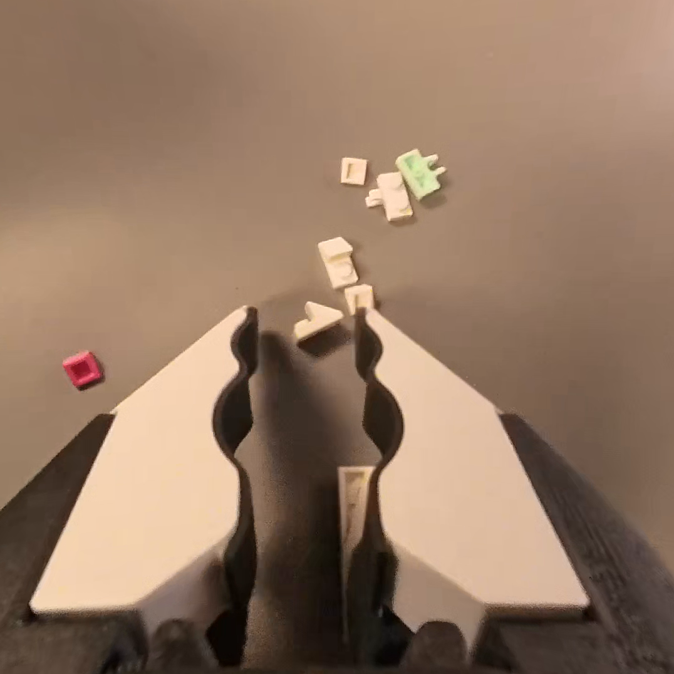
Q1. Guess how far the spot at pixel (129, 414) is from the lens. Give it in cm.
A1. Maybe 9.2cm.

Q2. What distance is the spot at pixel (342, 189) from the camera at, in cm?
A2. Roughly 17.7cm.

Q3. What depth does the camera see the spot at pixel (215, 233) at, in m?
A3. About 0.164m.

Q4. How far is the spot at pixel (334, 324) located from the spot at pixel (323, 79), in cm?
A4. Best guess: 9.1cm.

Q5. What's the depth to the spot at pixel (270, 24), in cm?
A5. It's 18.6cm away.

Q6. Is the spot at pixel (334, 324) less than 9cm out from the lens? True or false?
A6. false

